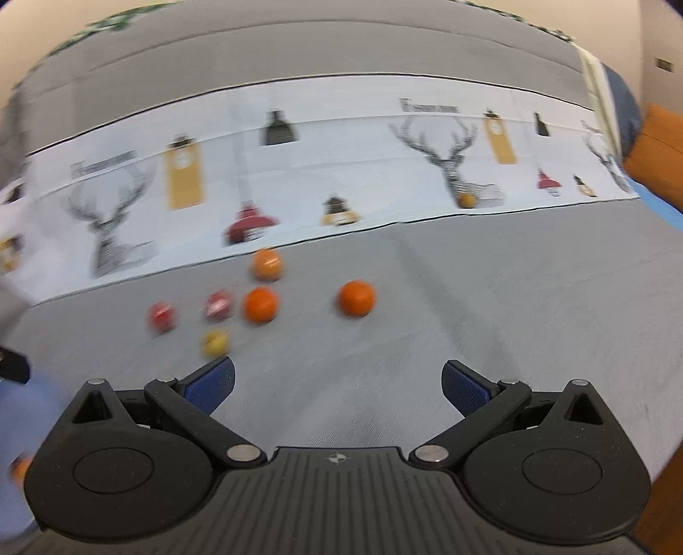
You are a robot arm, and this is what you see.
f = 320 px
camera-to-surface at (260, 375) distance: 26.0 cm.
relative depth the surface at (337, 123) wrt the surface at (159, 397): 42.6 cm.
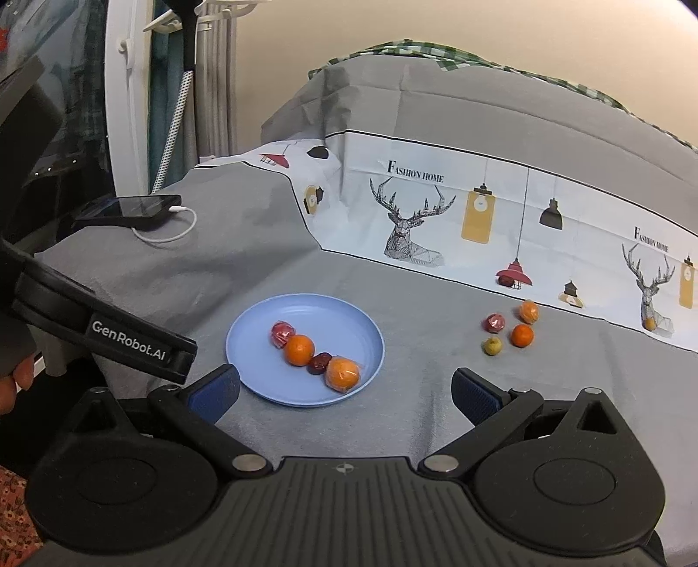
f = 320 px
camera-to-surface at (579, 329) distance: 49.2 cm.
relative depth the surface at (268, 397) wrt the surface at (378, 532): 29.2 cm.
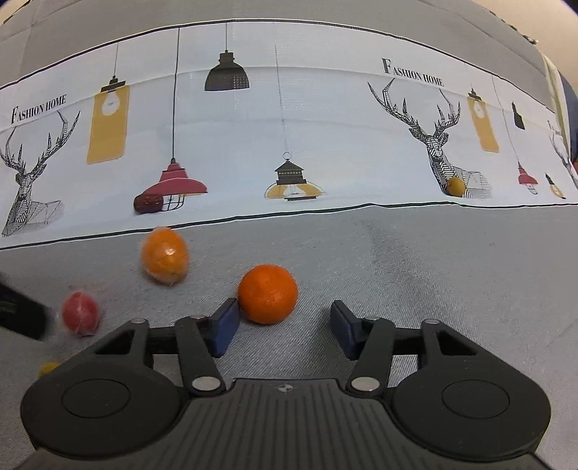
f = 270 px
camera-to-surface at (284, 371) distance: 12.9 cm.
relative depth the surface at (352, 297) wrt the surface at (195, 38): -11.0 cm.
